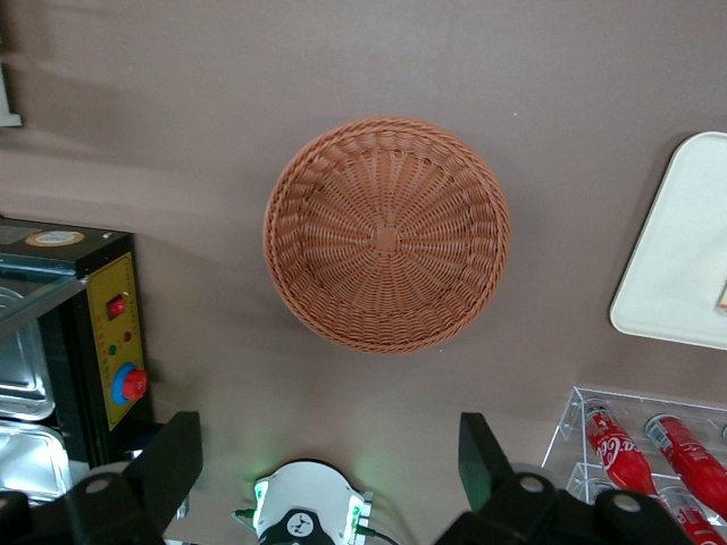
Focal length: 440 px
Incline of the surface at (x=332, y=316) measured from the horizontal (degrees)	59
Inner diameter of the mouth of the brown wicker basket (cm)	27.7
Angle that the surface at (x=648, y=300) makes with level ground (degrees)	0
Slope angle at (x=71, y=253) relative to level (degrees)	89
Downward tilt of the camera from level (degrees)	68
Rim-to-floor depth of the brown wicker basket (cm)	4.8
